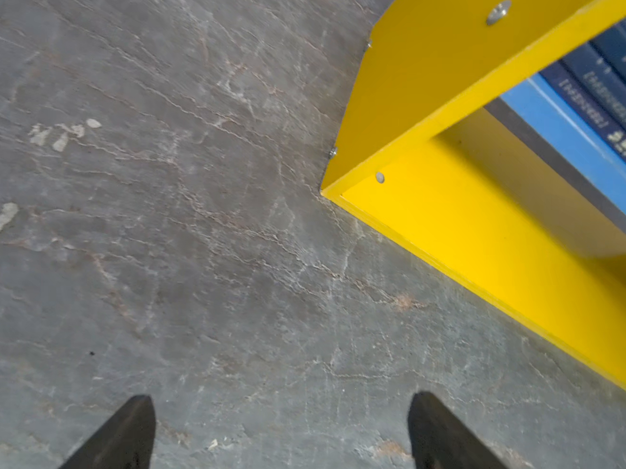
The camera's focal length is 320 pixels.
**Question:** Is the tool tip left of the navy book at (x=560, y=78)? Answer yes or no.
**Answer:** Yes

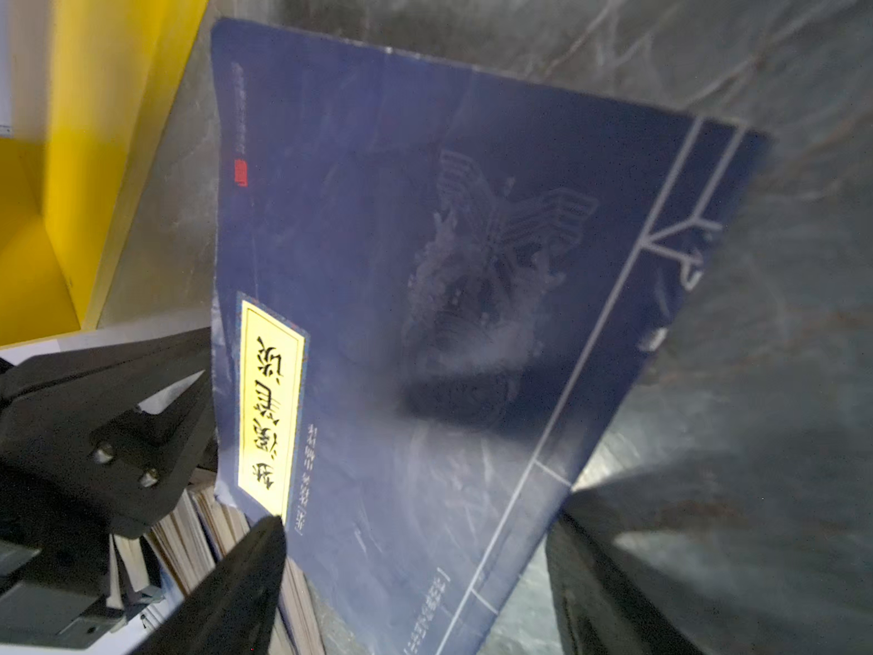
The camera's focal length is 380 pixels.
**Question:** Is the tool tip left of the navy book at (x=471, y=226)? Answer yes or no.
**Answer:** Yes

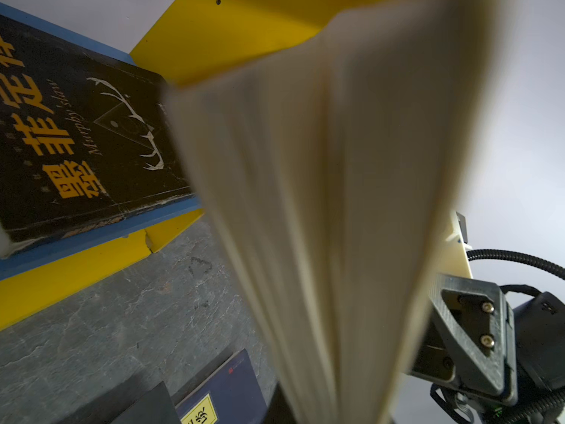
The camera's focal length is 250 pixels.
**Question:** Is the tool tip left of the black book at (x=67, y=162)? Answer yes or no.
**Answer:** No

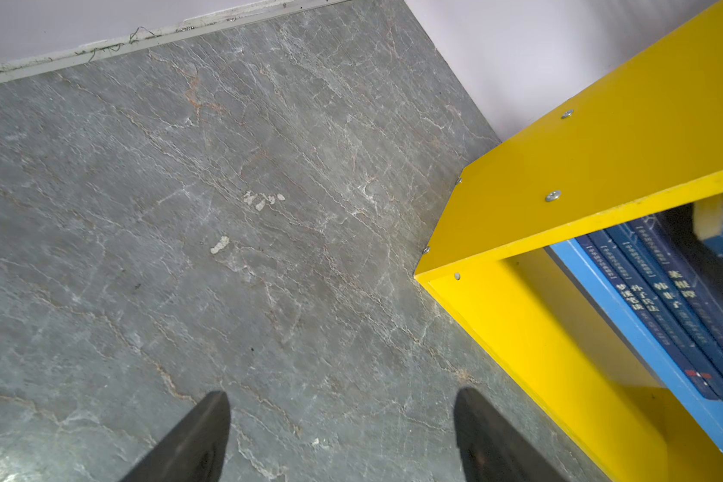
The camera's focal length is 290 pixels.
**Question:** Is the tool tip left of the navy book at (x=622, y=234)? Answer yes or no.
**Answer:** Yes

